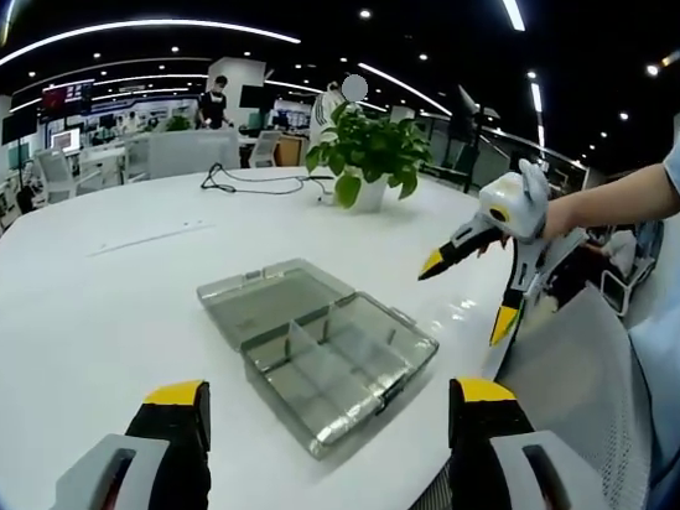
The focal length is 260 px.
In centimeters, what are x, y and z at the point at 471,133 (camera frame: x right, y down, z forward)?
(111.4, -103.8, 183.9)

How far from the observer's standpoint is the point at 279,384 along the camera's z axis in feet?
0.737

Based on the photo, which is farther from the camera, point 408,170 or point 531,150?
point 531,150

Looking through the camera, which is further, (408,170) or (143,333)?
(408,170)

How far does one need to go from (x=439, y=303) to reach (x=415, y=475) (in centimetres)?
28.4

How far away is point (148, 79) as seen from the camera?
382.8cm

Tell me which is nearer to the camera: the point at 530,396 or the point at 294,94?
the point at 530,396

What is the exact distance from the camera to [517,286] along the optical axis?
0.816ft

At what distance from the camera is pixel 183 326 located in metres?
0.261

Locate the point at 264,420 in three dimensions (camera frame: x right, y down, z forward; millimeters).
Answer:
(-64, 143, 186)

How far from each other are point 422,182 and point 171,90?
6177 millimetres

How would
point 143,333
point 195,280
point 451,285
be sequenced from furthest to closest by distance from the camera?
point 451,285, point 195,280, point 143,333

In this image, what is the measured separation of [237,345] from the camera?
0.708 feet

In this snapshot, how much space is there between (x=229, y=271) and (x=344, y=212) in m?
0.425

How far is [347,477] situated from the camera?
151 mm

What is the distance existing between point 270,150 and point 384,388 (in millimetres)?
3164

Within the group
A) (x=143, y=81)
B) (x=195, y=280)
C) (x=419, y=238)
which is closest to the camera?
(x=195, y=280)

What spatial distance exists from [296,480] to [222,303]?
20.6 cm

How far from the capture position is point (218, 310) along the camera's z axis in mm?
265

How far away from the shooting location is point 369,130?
660 millimetres

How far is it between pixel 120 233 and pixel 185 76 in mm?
6288

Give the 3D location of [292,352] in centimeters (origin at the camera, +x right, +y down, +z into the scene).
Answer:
(-4.9, 10.1, 25.7)

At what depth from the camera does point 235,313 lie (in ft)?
0.873
